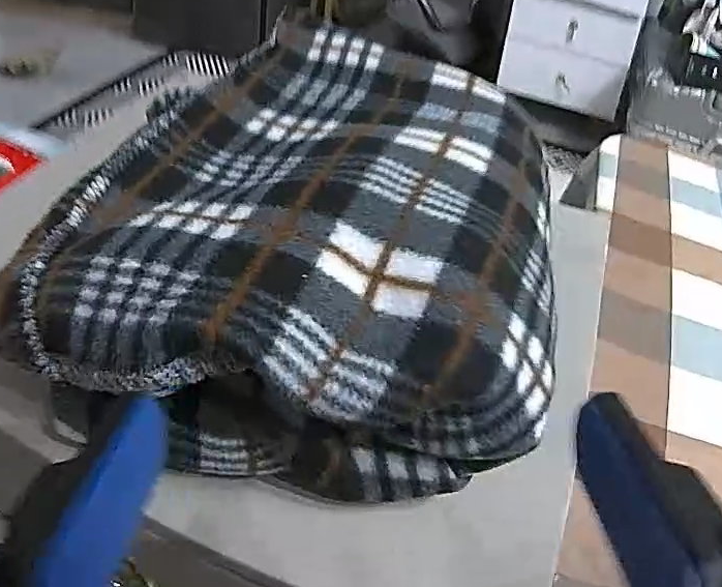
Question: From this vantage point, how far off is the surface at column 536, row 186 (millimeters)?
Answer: 295

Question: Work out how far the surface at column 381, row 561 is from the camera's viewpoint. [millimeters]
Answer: 239

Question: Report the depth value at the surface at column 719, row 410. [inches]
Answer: 14.5

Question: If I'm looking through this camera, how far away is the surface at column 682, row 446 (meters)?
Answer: 0.343

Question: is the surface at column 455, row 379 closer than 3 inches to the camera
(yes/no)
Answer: no

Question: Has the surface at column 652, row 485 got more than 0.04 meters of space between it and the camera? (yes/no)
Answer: yes

